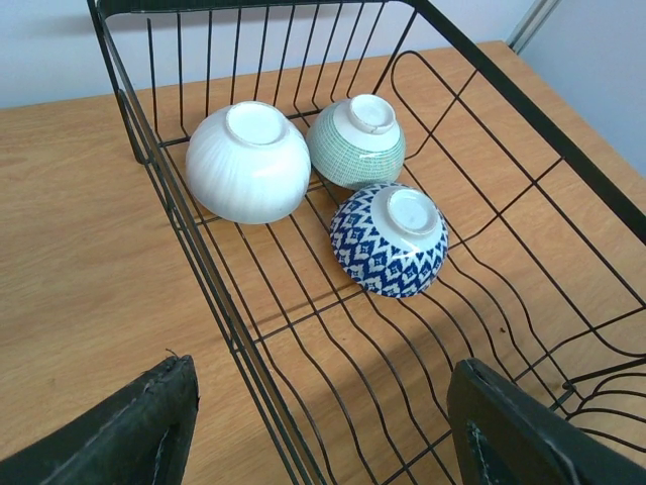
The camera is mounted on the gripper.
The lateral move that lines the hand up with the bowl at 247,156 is 6cm to the left.
